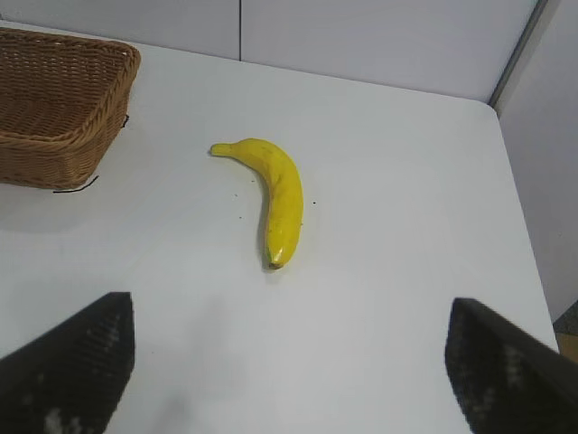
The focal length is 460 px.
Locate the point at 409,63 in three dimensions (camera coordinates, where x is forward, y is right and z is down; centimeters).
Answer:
(65.5, 16.5, -20.1)

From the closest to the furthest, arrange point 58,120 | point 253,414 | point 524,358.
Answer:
1. point 524,358
2. point 253,414
3. point 58,120

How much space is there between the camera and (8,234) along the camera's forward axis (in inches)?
17.03

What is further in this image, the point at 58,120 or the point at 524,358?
the point at 58,120

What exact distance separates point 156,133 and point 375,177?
0.873ft

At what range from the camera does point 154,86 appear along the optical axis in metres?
0.629

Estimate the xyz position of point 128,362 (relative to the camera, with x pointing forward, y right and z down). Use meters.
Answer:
(0.110, -0.039, 0.037)

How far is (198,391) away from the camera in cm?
34.7

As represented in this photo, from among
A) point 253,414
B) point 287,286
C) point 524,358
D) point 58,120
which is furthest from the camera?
point 58,120

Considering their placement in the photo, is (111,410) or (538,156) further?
(538,156)

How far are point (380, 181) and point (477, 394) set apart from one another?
445 mm

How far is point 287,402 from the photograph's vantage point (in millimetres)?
348

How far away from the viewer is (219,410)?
0.339 meters

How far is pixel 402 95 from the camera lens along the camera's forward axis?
0.673 metres

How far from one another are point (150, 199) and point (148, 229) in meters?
0.042

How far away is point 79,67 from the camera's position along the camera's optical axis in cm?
52.7

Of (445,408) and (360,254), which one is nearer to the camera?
(445,408)

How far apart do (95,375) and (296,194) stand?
14.80 inches

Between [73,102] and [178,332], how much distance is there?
328mm

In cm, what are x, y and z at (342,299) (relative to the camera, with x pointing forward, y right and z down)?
(41.7, 4.6, 8.3)

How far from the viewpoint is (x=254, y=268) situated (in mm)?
432

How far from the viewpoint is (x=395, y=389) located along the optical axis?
0.363 meters

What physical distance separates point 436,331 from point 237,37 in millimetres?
486
